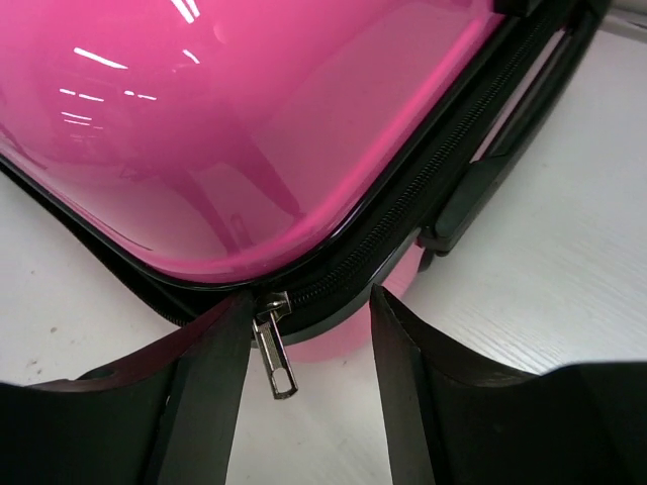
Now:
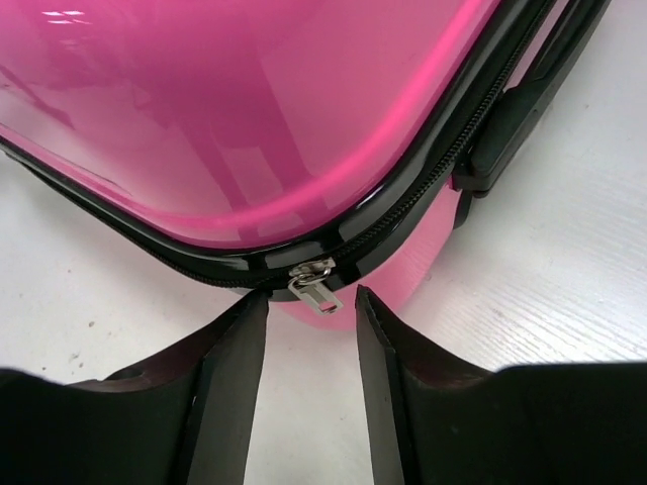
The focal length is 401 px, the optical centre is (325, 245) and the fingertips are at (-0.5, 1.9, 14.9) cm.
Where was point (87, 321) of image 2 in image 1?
[49, 327]
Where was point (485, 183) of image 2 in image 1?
[447, 245]
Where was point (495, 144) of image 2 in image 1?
[458, 214]
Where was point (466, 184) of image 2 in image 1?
[429, 244]
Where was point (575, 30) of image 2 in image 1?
[534, 113]
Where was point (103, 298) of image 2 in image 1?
[68, 304]
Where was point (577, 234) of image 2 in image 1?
[527, 286]
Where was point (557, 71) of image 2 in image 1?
[517, 148]
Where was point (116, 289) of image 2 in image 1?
[82, 296]
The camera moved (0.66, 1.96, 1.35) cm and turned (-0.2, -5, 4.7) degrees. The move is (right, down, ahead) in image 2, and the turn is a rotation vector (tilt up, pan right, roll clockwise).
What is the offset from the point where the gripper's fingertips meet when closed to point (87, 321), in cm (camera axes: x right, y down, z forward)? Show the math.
Same point in image 1: (49, 327)
Lens distortion: small
Corrected for the turn = (49, 327) rotated by (0.2, 5, -4.7) degrees = (105, 341)
Shift in y = 341 − 321 = 20 px
Pixels from centre = 341 − 245 = 96 px
Depth = (focal length × move down − pixels from centre × move ahead) ÷ shift = (401 × 1.96 − 96 × 1.35) ÷ 20 = (785.96 − 129.6) ÷ 20 = 656.36 ÷ 20 = 32.8 cm
Right of the camera ≈ -19.7 cm
Down from the camera ≈ 6.3 cm
From the fingertips = (right, down, depth) − fingertips = (-19.7, 6.3, 32.8) − (-0.5, 1.9, 14.9) = (-19.2, 4.4, 17.9) cm
Would the fingertips close on that exact spot? no
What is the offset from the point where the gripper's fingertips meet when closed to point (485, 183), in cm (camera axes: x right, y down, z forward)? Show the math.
Same point in image 1: (447, 245)
Lens distortion: small
Corrected for the turn = (447, 245) rotated by (0.2, 5, -4.7) degrees = (486, 232)
Shift in y = 232 − 183 = 49 px
Pixels from centre = 232 − 245 = -13 px
Depth = (focal length × move down − pixels from centre × move ahead) ÷ shift = (401 × 1.96 − (-13) × 1.35) ÷ 49 = (785.96 − (-17.55)) ÷ 49 = 803.51 ÷ 49 = 16.4 cm
Right of the camera = (x − centre x) × depth ÷ focal length = (485 − 325) × 16.4 ÷ 401 = 6.5 cm
Down from the camera = (y − centre y) × depth ÷ focal length = (183 − 245) × 16.4 ÷ 401 = -2.5 cm
From the fingertips = (right, down, depth) − fingertips = (6.5, -2.5, 16.4) − (-0.5, 1.9, 14.9) = (7.0, -4.4, 1.5) cm
Would the fingertips close on that exact spot? no
